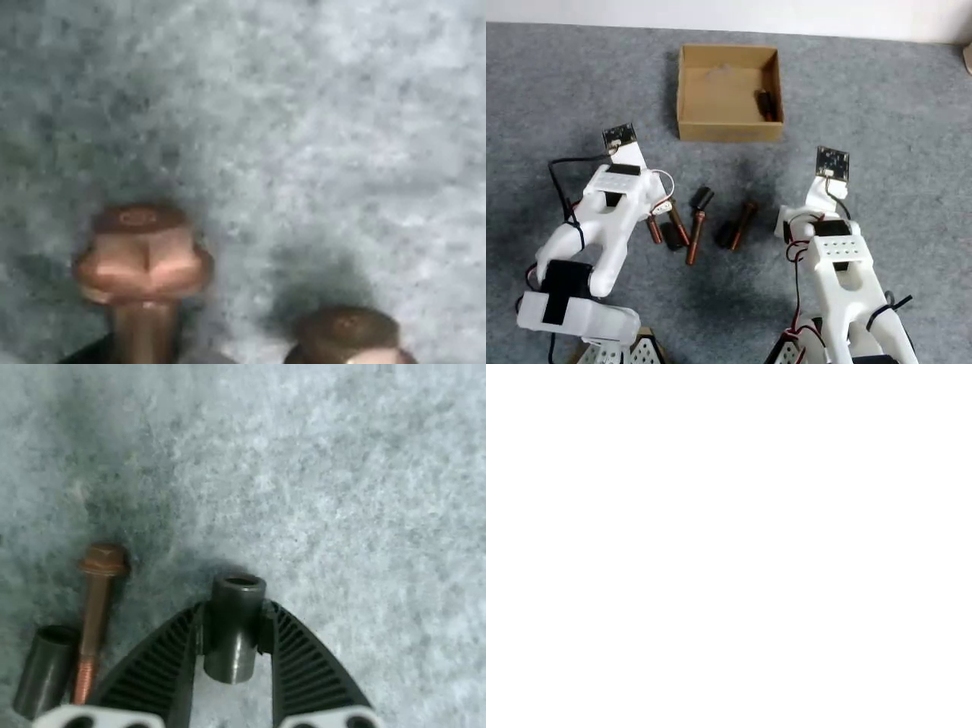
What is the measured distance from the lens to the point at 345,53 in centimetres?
10.8

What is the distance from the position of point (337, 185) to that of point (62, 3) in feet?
0.156

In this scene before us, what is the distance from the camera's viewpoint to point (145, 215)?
0.103m

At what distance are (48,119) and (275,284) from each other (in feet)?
0.142

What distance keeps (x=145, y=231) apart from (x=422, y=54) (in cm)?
4.6

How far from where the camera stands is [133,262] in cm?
10.0

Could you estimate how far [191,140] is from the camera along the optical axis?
0.355ft

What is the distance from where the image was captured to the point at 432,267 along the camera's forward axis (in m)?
0.118

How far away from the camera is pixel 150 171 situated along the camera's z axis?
0.108 metres

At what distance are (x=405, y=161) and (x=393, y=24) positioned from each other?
0.78 inches

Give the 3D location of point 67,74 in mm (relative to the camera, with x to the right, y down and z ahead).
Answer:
(-25, -15, 103)

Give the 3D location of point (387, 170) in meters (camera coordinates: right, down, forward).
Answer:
(0.021, -0.002, 0.113)

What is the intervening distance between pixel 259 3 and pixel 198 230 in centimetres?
3.3

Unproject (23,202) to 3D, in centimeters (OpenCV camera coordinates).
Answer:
(-3.3, 0.3, 10.7)

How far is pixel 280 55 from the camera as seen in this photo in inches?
4.21

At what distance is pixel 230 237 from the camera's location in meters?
0.113

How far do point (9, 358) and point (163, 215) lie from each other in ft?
0.121

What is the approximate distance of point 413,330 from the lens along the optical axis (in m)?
0.121
